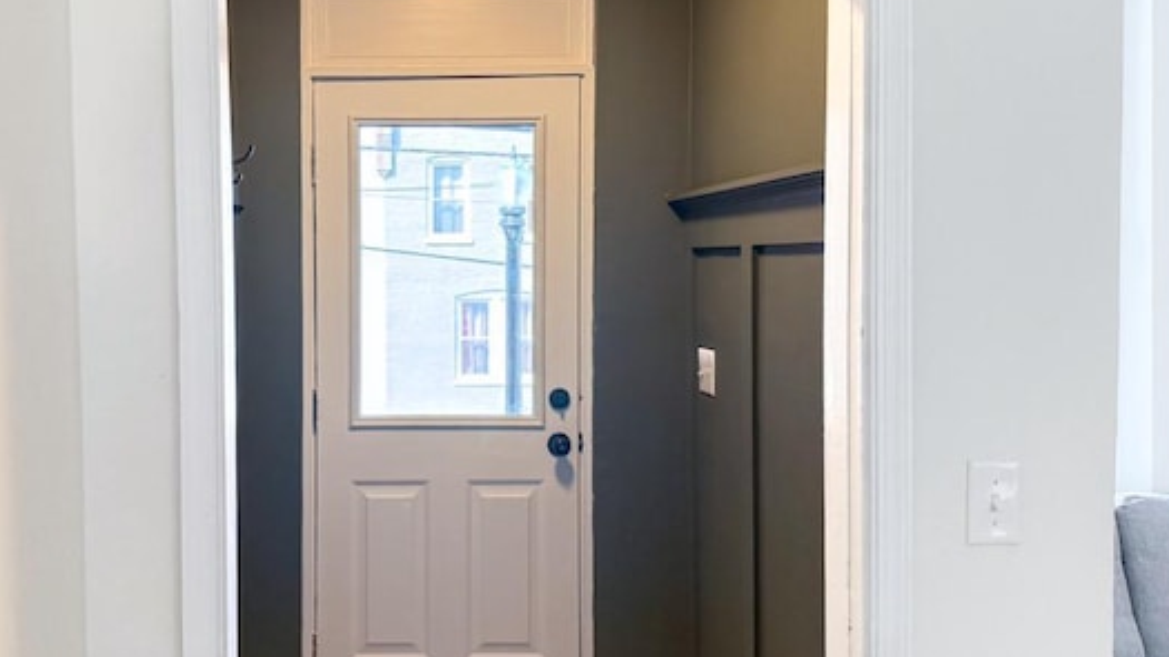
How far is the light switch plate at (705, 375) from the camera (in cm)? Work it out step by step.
Opposite edges: (706, 346), (706, 396)
Physical size ~ 14.4 cm
Size in the image = 396 - 346 = 50 px
Focal length ~ 1200 px
Depth = focal length * physical size / size in the image = 1200 * 14.4 / 50 = 345.6 cm
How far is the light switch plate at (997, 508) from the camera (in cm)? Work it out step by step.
Opposite edges: (993, 461), (993, 544)
Physical size ~ 12.4 cm
Size in the image = 544 - 461 = 83 px
Depth = focal length * physical size / size in the image = 1200 * 12.4 / 83 = 179.3 cm
